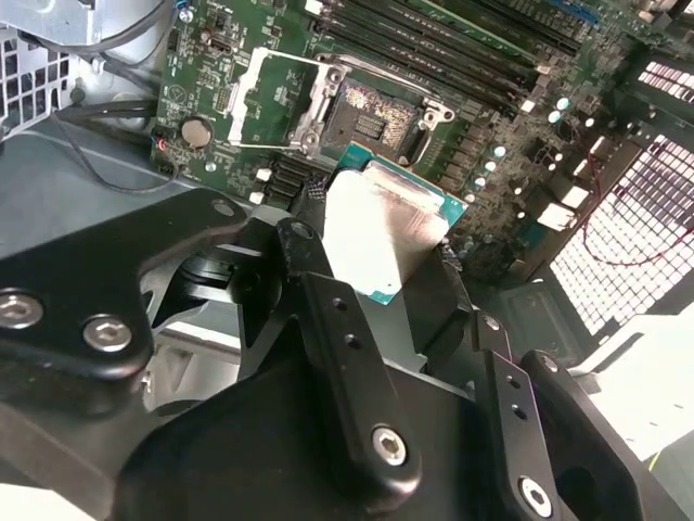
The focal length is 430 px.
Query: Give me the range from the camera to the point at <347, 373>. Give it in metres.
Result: Approx. 0.07m
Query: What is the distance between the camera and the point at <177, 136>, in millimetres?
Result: Approx. 311mm
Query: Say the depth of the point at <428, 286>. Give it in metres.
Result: Approx. 0.14m
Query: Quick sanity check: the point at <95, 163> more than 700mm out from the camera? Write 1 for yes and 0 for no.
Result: 0
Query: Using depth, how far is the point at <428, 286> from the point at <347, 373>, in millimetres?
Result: Approx. 75mm
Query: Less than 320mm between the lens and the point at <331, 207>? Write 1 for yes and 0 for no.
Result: 1
